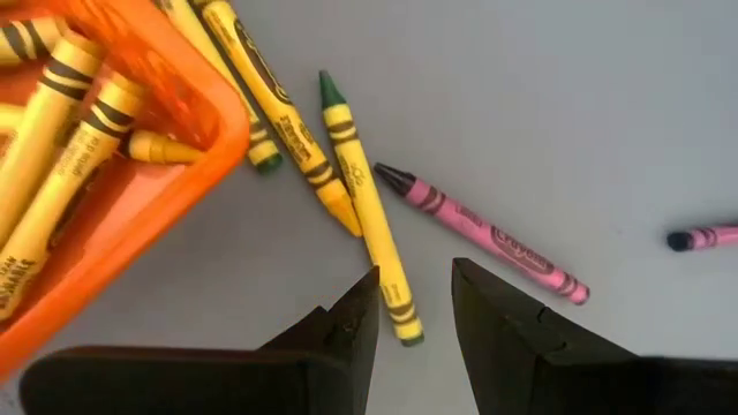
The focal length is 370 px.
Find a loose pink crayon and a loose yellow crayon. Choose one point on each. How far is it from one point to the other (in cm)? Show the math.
Loose pink crayon: pixel (484, 228), depth ≈ 13.0 cm
Loose yellow crayon: pixel (368, 208), depth ≈ 12.0 cm
Offset across the image ≈ 4.1 cm
Depth offset = 13.0 − 12.0 = 1.0 cm
Distance = √(offset across the image² + depth offset²) = √(4.1² + 1.0²) = 4.2 cm
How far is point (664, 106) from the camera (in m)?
0.15
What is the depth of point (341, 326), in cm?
6.5
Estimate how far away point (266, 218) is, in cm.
11.9
